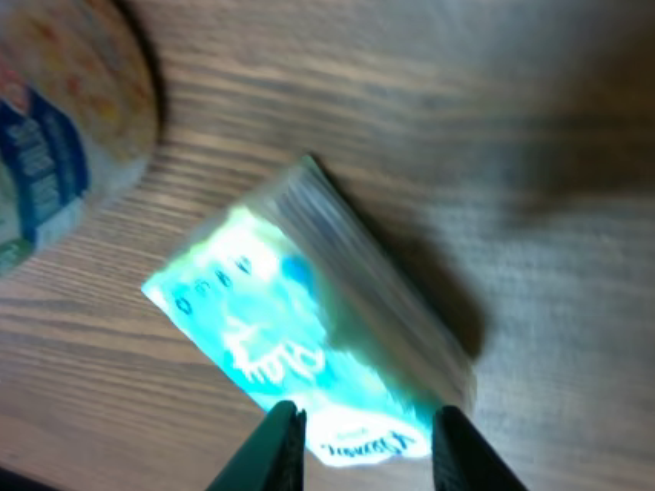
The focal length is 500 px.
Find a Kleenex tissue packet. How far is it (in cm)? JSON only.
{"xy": [283, 289], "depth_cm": 10.5}
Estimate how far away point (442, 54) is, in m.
0.09
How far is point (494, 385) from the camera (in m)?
0.14
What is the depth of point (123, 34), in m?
0.10
